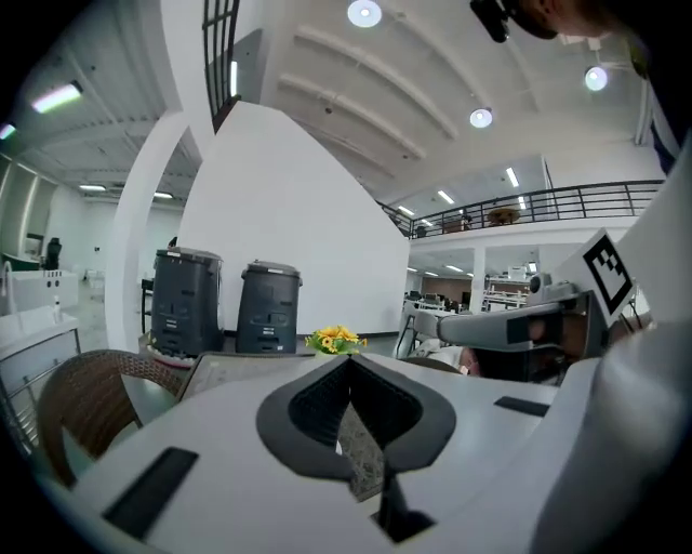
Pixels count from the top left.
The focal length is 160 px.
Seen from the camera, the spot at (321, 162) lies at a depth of 2.28 m.
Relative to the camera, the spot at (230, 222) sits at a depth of 1.73 m.
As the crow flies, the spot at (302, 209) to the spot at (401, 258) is 2.15 m.
